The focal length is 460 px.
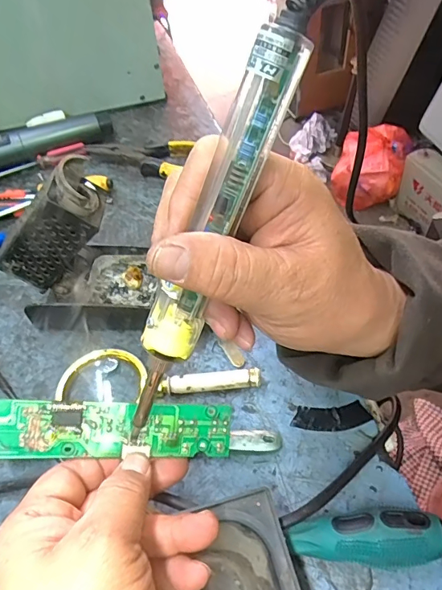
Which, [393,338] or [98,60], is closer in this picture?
[393,338]

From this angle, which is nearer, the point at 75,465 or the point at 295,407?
the point at 75,465

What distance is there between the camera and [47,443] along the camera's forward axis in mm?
248

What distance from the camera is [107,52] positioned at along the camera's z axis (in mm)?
548

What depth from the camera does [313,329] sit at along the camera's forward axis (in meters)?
0.210

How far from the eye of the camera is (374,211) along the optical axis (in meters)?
1.606

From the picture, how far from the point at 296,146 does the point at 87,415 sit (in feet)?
5.766

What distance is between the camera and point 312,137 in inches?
71.53

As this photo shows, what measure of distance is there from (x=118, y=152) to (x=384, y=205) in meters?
1.310

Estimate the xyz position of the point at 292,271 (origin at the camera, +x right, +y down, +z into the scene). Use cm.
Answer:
(3.1, -1.0, 19.5)

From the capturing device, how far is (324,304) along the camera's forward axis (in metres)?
0.203

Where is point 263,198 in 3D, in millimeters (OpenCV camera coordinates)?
(19, -42, 202)

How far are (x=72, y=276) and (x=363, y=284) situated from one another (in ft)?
0.838

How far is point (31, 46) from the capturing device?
1.724ft

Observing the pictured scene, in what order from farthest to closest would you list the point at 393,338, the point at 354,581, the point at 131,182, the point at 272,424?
the point at 131,182 → the point at 272,424 → the point at 354,581 → the point at 393,338

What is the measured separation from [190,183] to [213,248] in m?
0.035

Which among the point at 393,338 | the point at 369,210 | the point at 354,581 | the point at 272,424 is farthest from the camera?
the point at 369,210

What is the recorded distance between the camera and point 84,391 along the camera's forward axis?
35.1cm

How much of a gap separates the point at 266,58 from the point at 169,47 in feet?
2.072

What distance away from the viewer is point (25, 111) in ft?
1.870

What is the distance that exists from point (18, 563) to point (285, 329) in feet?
0.485

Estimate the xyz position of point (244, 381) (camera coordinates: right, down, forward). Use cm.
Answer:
(1.7, 6.4, 33.8)

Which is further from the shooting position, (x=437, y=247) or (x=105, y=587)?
(x=437, y=247)
